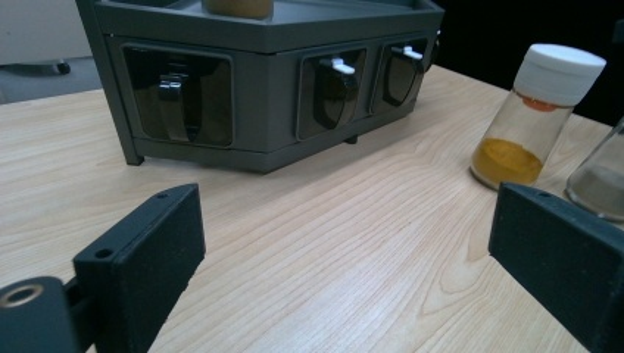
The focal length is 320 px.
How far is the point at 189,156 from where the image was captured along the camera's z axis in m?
0.35

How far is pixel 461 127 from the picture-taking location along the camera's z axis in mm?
512

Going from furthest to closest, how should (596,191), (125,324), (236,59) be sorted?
(596,191), (236,59), (125,324)

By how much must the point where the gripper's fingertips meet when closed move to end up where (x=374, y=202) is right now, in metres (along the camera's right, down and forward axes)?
(0.057, 0.019, 0.231)

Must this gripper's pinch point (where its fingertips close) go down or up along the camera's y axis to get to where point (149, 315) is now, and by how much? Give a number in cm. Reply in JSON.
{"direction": "down", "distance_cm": 2.5}

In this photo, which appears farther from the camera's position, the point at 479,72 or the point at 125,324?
the point at 479,72

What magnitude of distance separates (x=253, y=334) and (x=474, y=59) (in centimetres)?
91.3

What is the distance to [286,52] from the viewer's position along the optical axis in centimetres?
29.0

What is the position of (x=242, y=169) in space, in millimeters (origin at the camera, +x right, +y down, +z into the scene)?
(-82, -9, 370)

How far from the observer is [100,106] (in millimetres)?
460

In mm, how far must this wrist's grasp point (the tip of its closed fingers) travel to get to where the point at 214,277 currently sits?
181

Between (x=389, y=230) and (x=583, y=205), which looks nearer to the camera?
(x=389, y=230)

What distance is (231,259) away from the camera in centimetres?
26.9

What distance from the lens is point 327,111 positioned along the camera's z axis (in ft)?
1.14

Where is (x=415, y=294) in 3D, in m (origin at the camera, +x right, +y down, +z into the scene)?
(0.083, 0.095, 0.257)

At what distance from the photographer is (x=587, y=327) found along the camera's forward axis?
7.0cm

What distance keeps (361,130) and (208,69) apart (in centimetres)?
23.2

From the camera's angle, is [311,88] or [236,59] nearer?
[236,59]

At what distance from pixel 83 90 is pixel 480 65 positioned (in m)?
2.12

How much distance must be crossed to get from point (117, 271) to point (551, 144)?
1.351 ft

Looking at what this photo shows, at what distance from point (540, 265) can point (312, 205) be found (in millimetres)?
259

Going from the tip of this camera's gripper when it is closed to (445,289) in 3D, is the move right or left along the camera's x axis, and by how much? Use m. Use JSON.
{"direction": "right", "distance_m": 0.100}

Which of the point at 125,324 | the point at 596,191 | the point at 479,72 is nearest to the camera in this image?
the point at 125,324

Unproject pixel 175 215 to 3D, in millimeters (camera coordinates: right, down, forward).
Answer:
(-36, 10, 83)

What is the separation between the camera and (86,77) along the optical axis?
81.49 inches

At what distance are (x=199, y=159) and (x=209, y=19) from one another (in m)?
0.15

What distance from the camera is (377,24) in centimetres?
35.1
